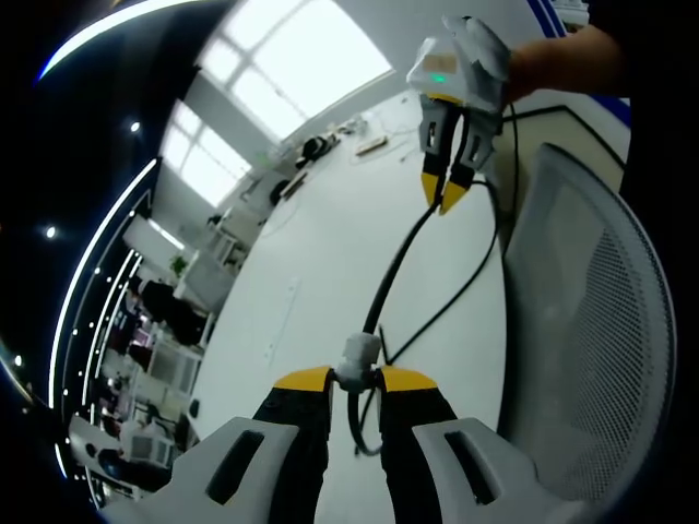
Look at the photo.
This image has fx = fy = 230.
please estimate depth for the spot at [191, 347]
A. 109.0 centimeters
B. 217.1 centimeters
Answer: B. 217.1 centimeters
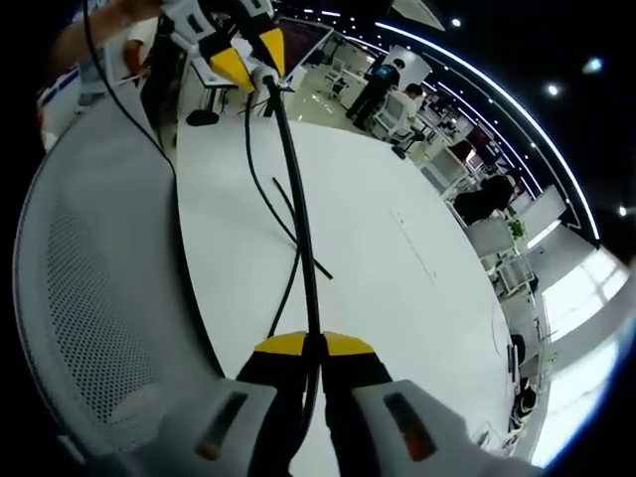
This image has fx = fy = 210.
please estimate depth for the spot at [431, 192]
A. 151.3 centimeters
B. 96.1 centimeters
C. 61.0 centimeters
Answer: B. 96.1 centimeters
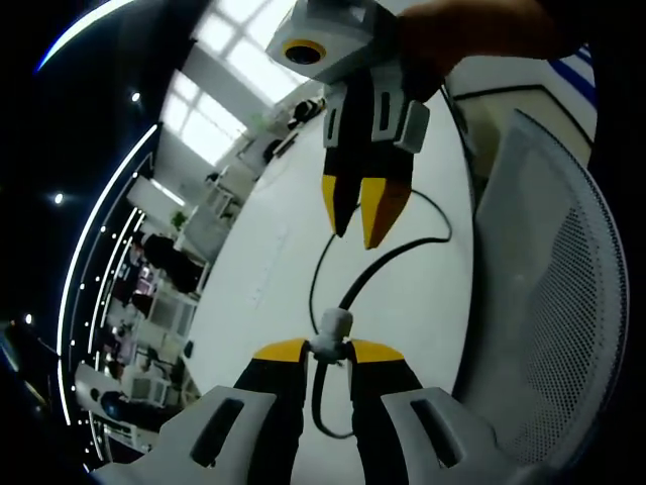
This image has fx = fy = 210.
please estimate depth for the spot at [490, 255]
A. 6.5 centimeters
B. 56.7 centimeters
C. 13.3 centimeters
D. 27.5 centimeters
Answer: D. 27.5 centimeters
